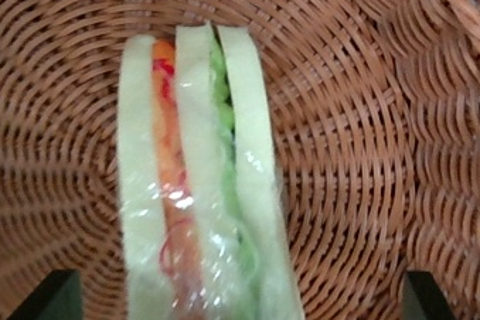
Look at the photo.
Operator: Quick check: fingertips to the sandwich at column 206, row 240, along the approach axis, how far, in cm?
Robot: 1.1 cm.
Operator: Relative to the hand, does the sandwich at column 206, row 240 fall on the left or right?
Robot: Left.
